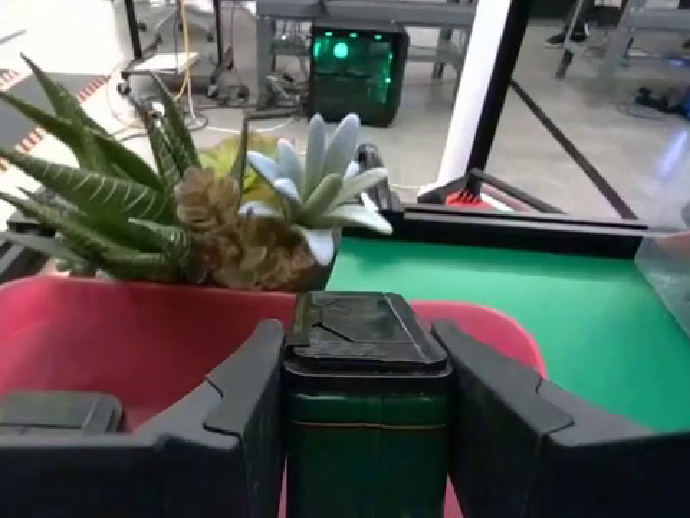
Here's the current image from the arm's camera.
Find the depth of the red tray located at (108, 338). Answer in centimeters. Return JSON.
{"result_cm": 18.0}
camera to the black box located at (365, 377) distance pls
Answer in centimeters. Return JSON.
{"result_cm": 8.0}
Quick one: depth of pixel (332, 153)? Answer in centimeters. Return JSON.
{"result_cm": 18.6}
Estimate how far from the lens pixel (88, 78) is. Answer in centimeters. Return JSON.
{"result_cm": 329.8}
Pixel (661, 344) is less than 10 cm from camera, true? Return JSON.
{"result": false}
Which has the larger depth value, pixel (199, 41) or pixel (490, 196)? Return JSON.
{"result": "pixel (199, 41)"}
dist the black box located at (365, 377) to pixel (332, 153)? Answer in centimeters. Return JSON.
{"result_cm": 12.3}
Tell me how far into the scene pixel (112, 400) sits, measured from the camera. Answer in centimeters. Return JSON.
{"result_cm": 10.9}
